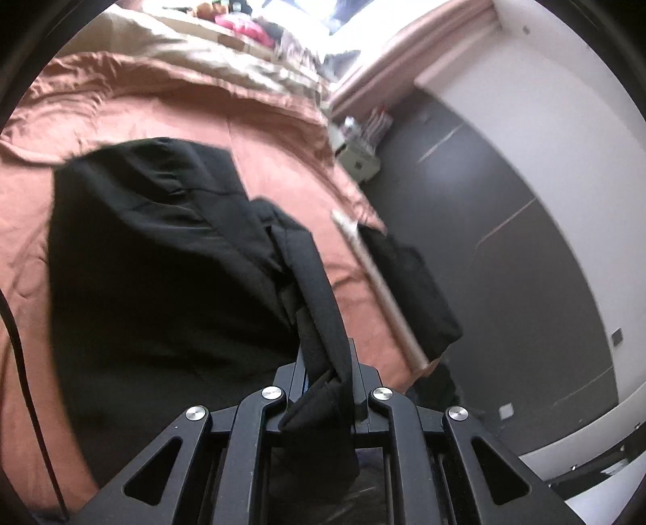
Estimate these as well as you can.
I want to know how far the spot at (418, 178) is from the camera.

From the lens, the spot at (418, 178) is about 59.5 inches away.

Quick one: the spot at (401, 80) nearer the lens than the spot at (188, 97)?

no

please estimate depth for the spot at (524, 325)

The depth at the spot at (524, 325) is 42.9 inches.

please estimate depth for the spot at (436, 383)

Along the camera's viewing axis, the spot at (436, 383) is 54.0 inches out.

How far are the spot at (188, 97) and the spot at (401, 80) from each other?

From the spot at (188, 97) to the spot at (401, 80) it is 61.3 inches.

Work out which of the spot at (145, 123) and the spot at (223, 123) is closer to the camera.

Between the spot at (223, 123) and the spot at (145, 123), the nearer to the camera turns out to be the spot at (145, 123).

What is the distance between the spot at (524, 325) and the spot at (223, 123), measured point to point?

The actual distance between the spot at (524, 325) and the spot at (223, 123) is close to 67.3 inches.

